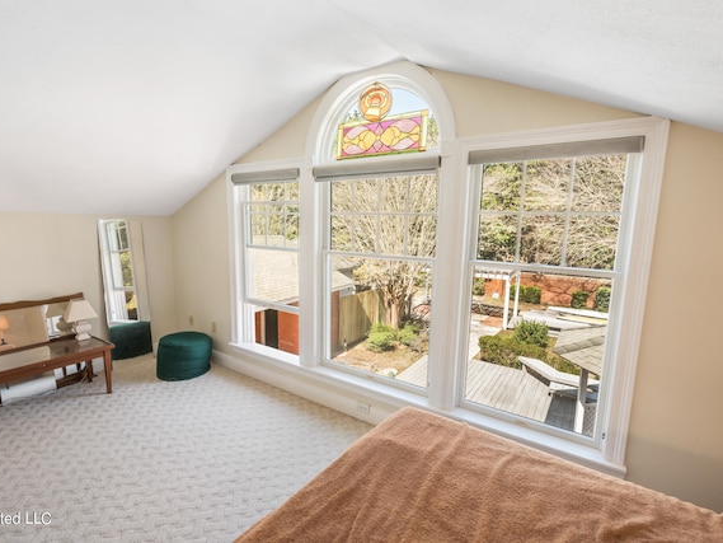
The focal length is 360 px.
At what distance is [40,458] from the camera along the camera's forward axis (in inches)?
87.8

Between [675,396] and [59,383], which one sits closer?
[675,396]

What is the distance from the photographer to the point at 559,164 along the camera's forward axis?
2.12 meters

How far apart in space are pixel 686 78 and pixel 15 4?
2.43 metres

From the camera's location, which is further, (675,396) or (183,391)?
(183,391)

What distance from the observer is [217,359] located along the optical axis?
382cm

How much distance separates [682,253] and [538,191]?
2.41 feet

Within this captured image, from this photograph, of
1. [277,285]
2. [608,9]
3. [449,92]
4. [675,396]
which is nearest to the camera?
[608,9]

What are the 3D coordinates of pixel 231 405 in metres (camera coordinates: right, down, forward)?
(-1.09, 1.12, 2.98)

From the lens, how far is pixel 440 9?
1.20 meters

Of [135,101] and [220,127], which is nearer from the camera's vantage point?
[135,101]

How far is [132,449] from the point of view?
2362 mm

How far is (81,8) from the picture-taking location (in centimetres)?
152

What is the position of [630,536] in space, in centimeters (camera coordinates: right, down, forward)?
(87, 86, 121)

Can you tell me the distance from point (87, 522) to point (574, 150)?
318 cm

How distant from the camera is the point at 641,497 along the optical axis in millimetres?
1368

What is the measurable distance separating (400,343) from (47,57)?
2.69m

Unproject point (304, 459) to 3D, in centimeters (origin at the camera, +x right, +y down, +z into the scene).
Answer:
(-38, 123, 235)

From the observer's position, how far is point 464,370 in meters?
2.51

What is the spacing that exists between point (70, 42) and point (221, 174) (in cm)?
186

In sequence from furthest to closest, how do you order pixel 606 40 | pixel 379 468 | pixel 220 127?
1. pixel 220 127
2. pixel 379 468
3. pixel 606 40

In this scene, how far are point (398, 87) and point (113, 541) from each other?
3.13 metres

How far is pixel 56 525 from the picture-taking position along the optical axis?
1.76m
